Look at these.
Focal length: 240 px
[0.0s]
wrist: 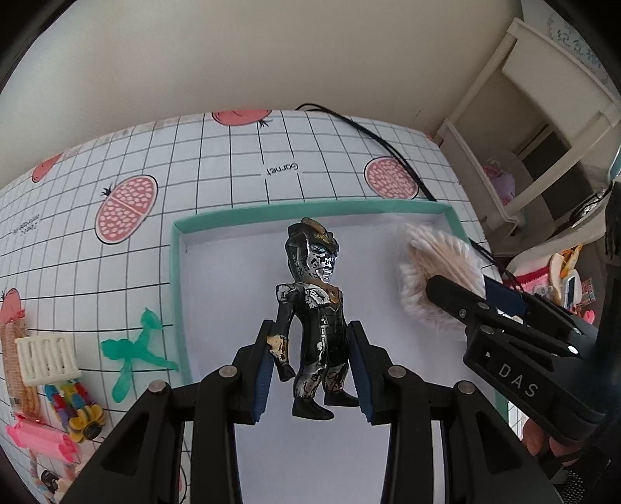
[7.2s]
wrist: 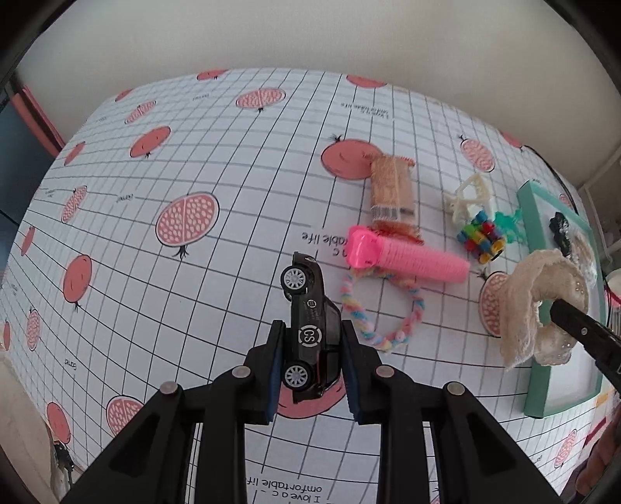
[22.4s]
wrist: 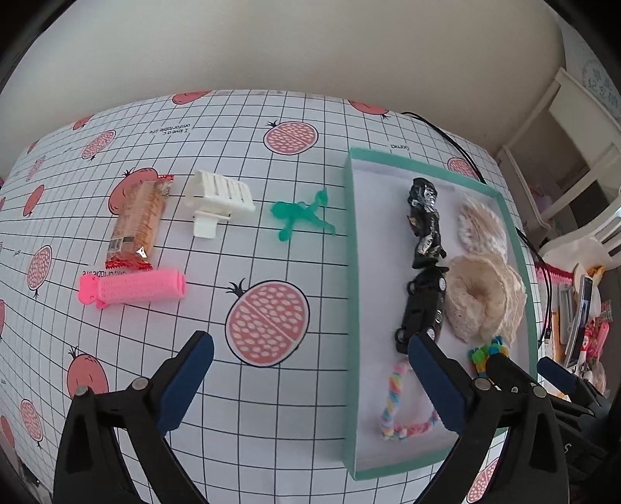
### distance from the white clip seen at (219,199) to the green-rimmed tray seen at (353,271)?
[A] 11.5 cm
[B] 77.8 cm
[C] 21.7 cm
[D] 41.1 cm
A

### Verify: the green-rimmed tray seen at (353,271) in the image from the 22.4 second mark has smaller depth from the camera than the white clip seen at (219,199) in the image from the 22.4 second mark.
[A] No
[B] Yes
A

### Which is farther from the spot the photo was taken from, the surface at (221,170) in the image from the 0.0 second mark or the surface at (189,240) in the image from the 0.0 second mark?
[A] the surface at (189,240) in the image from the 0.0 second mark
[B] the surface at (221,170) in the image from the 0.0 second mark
B

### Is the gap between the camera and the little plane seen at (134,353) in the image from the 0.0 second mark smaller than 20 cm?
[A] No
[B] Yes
B

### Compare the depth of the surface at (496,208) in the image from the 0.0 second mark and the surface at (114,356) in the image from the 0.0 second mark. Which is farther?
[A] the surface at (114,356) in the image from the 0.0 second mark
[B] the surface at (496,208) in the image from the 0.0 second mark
B

